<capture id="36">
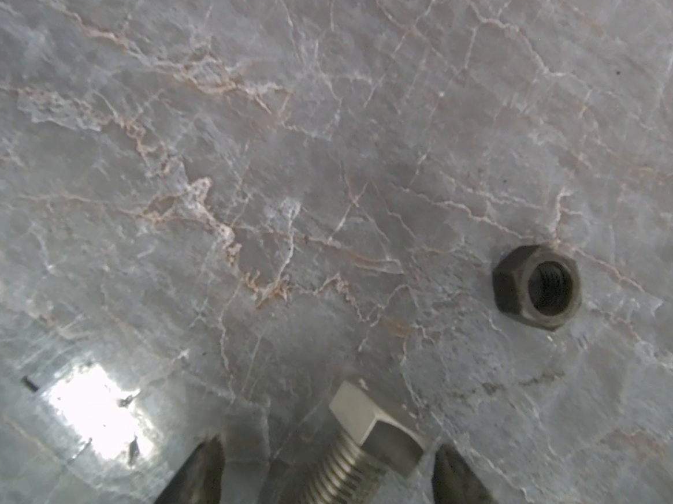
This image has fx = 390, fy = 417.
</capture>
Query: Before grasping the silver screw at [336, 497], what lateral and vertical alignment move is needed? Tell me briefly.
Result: 3 mm right and 6 mm down, then it's aligned.
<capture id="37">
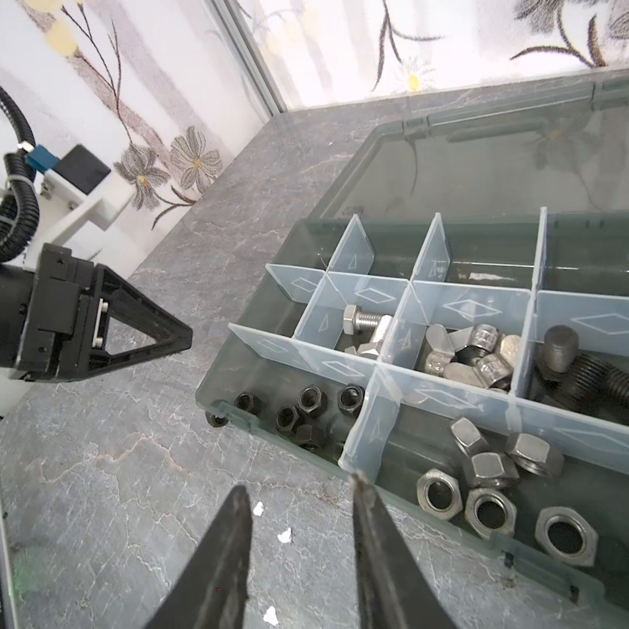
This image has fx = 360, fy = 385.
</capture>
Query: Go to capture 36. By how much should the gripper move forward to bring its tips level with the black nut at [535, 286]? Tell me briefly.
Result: 36 mm.
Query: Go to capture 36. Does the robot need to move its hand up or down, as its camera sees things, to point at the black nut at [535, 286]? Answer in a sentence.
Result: The answer is up.
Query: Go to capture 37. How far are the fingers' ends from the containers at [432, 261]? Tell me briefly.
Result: 218 mm, roughly.
